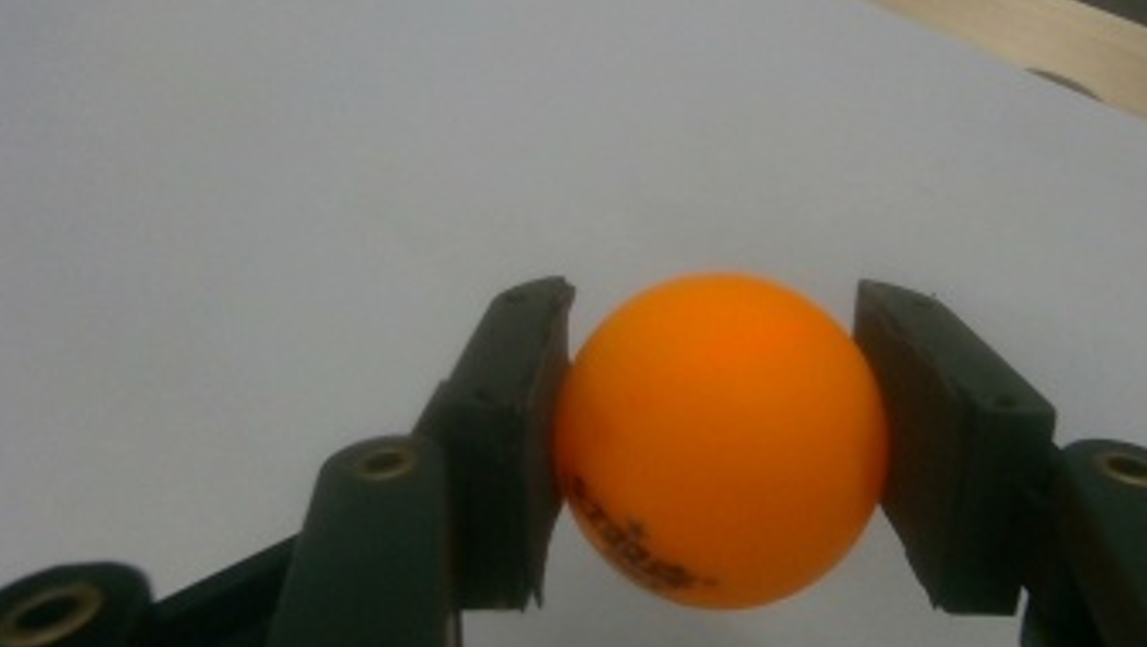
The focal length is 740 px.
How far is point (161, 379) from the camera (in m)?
0.178
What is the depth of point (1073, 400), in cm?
18.3
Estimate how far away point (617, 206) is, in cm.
21.7
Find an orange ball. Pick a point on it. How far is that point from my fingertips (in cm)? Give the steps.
Where the fingertips would meet: pixel (700, 329), depth: about 11.2 cm
Orange ball: pixel (719, 427), depth: about 7.1 cm
Ahead = object depth - fingertip depth = 7.1 - 11.2 = -4.1 cm
Right of the fingertips: about -0.1 cm
Down from the fingertips: about 0.7 cm
Straight-line distance = sqrt(ahead^2 + right^2 + down^2) = sqrt((-4.1)^2 + (-0.1)^2 + 0.7^2) = 4.2 cm
